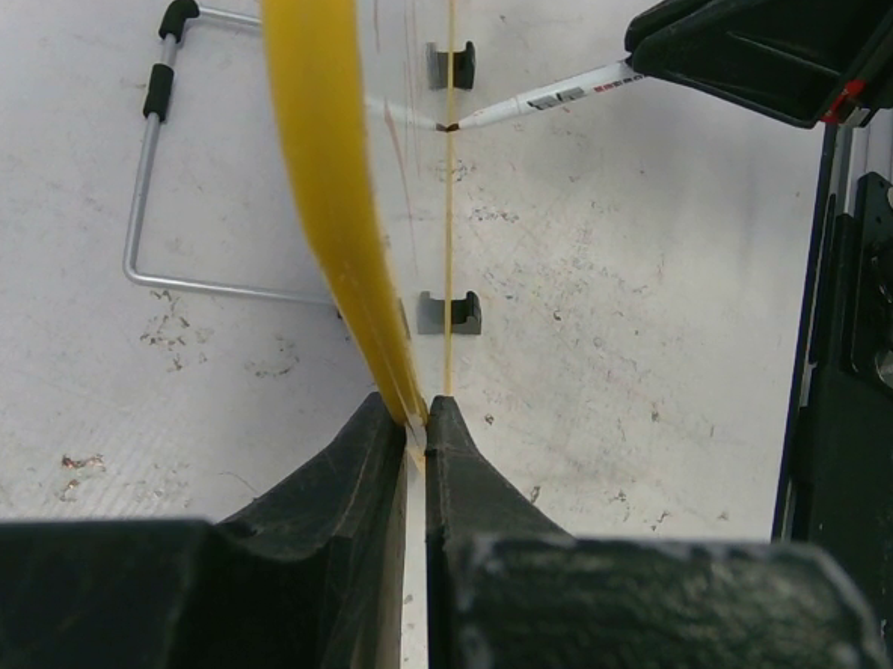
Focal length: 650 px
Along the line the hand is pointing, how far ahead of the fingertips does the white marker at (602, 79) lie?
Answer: 0.186m
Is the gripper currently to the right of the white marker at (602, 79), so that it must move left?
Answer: no
